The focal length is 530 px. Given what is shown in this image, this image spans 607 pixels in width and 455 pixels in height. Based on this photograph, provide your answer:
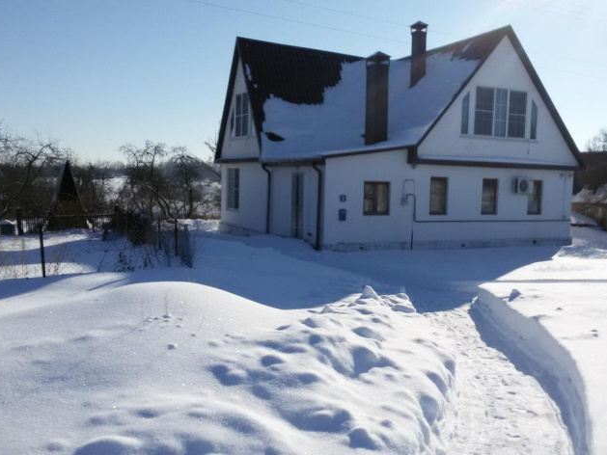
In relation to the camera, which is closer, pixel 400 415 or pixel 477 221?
pixel 400 415

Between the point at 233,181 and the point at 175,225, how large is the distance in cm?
1008

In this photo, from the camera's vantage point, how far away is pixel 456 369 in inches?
255

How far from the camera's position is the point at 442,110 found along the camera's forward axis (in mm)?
16388

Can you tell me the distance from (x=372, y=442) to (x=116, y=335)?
8.72 ft

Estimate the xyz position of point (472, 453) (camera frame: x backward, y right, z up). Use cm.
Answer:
(-446, 144, -193)

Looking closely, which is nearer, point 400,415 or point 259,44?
point 400,415

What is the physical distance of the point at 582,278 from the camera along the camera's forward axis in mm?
12342

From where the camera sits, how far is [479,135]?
17.4 m

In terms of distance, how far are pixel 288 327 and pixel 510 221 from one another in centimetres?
1407

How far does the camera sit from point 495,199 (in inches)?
704

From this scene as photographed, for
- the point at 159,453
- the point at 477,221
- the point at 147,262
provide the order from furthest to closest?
the point at 477,221, the point at 147,262, the point at 159,453

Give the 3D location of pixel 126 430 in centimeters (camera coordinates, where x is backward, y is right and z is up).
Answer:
(-363, -119, -138)

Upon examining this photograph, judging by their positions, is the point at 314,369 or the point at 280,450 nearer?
the point at 280,450

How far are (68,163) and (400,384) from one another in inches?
760

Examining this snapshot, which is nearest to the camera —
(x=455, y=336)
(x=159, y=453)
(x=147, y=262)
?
(x=159, y=453)

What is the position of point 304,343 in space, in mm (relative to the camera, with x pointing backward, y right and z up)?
(-5508, 12, -1209)

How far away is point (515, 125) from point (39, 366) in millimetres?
17335

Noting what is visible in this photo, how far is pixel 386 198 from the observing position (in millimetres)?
16038

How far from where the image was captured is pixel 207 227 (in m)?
23.4

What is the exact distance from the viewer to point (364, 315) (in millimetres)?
7639

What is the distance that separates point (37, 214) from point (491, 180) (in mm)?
16016

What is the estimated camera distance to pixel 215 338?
534cm
